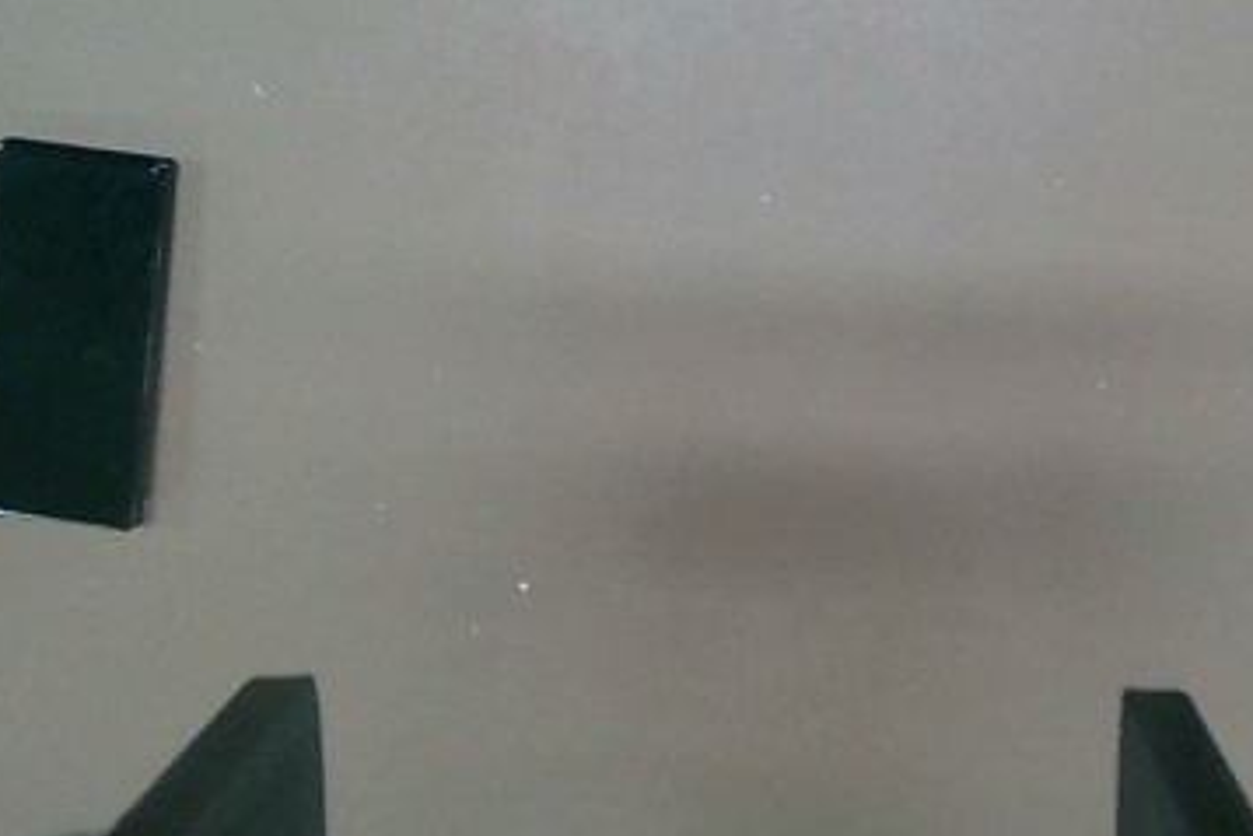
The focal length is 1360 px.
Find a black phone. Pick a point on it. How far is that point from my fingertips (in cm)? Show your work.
Where the fingertips would meet: pixel (735, 718), depth ≈ 16.4 cm
Black phone: pixel (82, 218), depth ≈ 54.9 cm
Forward = object depth - fingertip depth = 54.9 - 16.4 = 38.5 cm
Right of the fingertips ≈ -29.2 cm
Down from the fingertips ≈ -6.3 cm
Straight-line distance = √(forward² + right² + down²) = √(38.5² + (-29.2)² + (-6.3)²) = 48.7 cm
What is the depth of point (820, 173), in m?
0.556
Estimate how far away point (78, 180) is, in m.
0.547
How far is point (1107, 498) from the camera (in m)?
0.572
